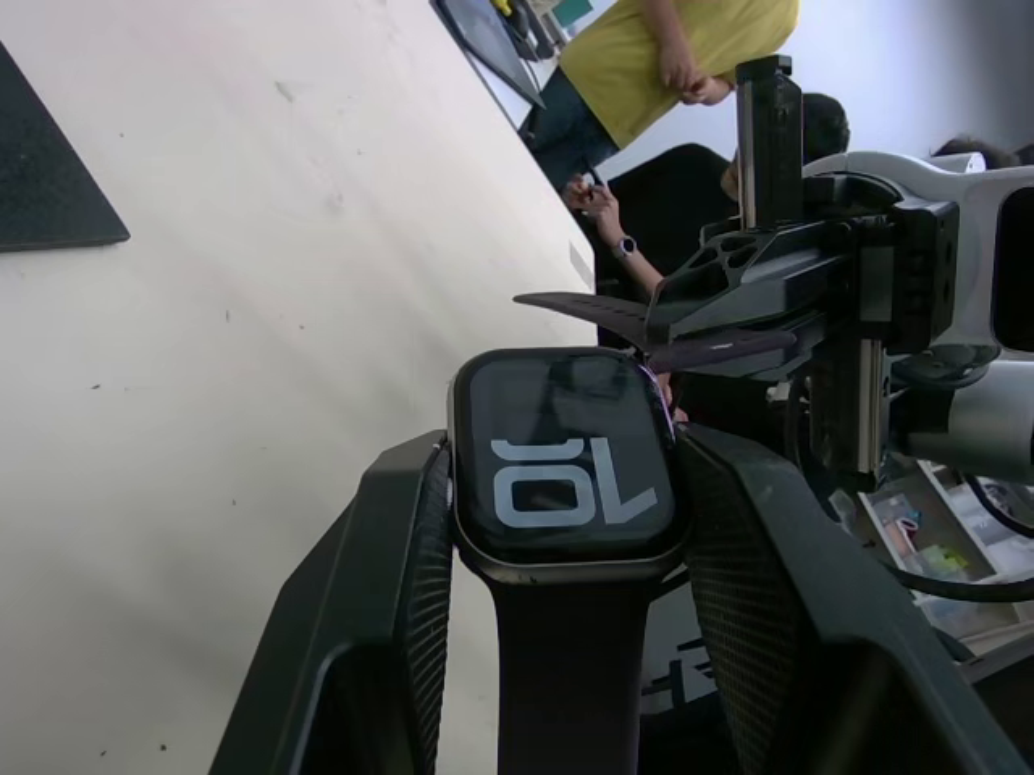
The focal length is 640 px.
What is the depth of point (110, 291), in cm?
14.5
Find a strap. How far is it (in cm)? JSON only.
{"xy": [567, 677], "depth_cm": 8.7}
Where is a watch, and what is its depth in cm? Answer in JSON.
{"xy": [563, 465], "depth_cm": 9.3}
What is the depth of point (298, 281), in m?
0.207
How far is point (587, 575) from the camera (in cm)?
8.5
